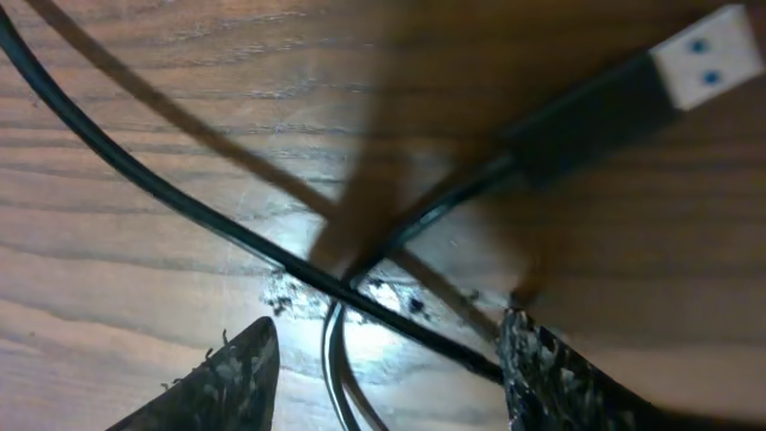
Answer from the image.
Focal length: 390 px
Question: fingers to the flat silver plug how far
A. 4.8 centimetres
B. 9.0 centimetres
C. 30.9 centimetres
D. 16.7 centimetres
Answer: B

